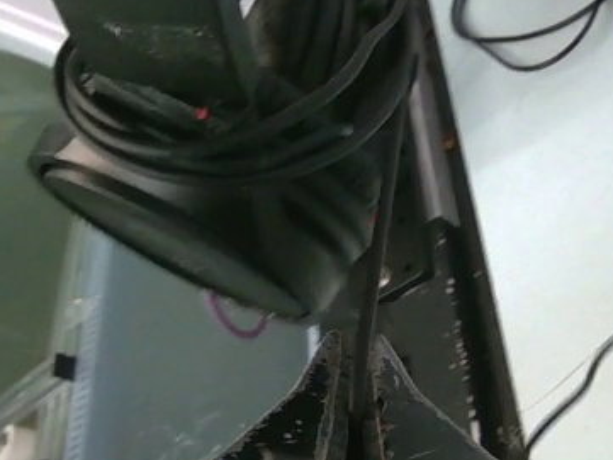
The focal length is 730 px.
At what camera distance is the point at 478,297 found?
17.14 inches

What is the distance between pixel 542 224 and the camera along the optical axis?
418 mm

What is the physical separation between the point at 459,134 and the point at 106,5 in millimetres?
414

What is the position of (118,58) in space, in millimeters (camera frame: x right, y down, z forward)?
(-30, -28, 122)

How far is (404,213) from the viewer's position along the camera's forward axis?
1.652 feet

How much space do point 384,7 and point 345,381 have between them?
11.3cm

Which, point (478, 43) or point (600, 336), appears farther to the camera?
point (478, 43)

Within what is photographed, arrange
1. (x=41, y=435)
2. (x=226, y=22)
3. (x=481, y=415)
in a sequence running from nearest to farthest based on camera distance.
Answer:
(x=226, y=22) → (x=481, y=415) → (x=41, y=435)

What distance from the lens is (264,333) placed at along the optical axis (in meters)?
0.587

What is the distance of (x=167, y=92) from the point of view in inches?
5.07

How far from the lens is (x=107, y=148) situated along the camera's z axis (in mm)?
131

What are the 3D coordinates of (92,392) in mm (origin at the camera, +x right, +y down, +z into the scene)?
(-224, 172, 781)

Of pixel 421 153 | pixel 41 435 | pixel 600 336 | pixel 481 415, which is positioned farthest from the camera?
pixel 41 435

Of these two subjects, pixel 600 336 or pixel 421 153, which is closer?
pixel 600 336

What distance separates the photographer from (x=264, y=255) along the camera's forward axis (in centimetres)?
15.0

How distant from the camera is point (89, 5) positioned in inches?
4.47

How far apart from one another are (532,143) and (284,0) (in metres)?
0.307

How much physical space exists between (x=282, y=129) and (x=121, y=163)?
0.101ft

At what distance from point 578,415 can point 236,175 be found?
0.281m

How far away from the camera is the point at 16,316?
1.661 meters

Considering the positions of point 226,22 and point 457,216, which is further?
point 457,216

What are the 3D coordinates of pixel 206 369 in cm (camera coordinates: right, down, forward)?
(-8.5, 12.0, 63.3)

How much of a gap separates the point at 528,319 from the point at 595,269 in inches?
1.84
